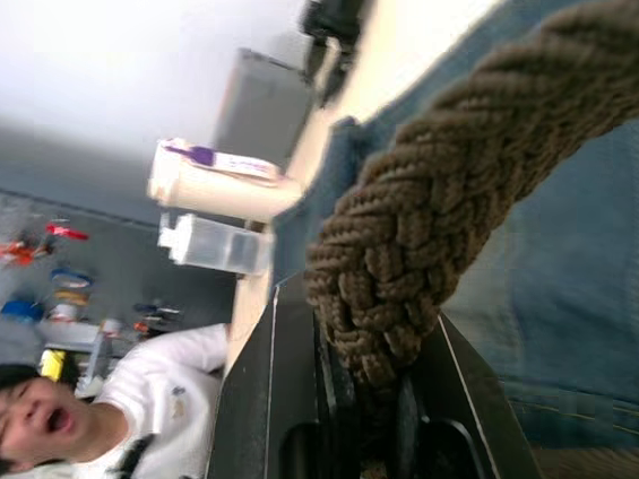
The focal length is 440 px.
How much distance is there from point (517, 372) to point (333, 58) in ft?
1.52

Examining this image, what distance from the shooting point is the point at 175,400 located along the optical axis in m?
0.91

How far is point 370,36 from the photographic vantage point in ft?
1.70

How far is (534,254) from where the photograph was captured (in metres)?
0.21

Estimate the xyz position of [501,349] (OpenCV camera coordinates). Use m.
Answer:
(0.091, 0.055, 0.218)

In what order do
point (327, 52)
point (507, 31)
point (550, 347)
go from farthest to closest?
point (327, 52) → point (507, 31) → point (550, 347)

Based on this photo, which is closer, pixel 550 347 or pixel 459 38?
pixel 550 347

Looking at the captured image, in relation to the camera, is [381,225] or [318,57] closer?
[381,225]

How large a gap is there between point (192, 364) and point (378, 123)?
2.451ft

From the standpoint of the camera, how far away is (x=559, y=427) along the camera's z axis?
0.18 meters

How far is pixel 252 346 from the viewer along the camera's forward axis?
66 millimetres

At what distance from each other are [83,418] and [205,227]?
510 mm

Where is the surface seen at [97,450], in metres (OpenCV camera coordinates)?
(-0.434, 0.413, 0.852)

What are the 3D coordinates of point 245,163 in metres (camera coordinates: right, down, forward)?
(-0.095, -0.098, 0.572)

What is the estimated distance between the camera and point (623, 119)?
0.207 feet

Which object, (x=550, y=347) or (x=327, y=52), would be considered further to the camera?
(x=327, y=52)

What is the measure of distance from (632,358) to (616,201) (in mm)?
63

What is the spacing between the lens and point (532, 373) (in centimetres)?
19.8

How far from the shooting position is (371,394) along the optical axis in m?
0.06

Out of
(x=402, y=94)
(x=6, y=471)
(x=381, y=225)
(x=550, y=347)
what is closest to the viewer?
(x=381, y=225)

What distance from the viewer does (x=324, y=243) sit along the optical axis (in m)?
0.06

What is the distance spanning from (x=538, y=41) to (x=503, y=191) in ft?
0.06

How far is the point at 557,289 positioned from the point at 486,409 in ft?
0.54
